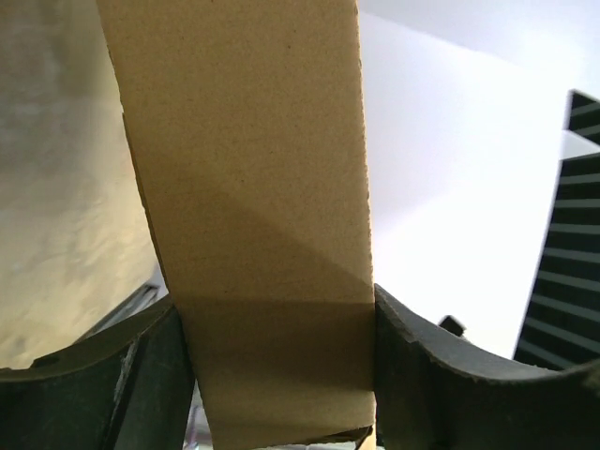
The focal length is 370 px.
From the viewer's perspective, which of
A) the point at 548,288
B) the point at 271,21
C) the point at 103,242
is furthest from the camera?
the point at 548,288

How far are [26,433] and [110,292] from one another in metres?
0.474

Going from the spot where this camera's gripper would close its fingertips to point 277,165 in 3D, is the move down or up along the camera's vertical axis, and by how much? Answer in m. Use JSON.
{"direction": "up", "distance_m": 0.042}

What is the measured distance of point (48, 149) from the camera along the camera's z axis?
0.799 ft

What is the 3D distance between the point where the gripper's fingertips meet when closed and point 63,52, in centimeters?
22.0

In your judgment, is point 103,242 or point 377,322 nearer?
point 377,322

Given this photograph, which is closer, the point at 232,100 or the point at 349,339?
the point at 232,100

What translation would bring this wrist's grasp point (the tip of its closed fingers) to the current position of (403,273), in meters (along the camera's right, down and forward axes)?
(0.249, 0.088, 0.756)

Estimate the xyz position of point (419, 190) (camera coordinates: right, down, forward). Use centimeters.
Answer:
(27.8, -9.1, 89.5)

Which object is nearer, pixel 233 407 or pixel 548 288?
pixel 233 407

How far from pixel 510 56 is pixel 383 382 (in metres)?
1.034

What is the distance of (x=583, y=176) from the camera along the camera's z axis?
2.144 m

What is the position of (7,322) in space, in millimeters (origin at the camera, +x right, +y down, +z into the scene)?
(-204, 64, 247)

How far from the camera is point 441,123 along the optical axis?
890 millimetres

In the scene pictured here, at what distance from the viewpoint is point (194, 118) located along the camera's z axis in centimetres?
9.8

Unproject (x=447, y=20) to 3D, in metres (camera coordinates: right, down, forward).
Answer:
(0.323, -0.474, 0.825)

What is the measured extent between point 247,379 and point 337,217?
0.064m

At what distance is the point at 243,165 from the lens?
10.3 centimetres

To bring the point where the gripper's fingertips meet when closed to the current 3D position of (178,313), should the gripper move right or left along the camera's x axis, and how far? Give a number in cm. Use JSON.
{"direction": "left", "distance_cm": 3.1}

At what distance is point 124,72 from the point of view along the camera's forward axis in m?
0.094

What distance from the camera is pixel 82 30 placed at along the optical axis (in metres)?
0.250

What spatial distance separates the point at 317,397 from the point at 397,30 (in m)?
0.920

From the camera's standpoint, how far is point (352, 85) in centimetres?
9.8

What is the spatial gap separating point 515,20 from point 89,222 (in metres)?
0.950

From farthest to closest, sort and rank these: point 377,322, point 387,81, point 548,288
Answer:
1. point 548,288
2. point 387,81
3. point 377,322

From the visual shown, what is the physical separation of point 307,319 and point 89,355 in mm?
62

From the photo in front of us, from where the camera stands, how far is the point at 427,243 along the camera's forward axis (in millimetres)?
908
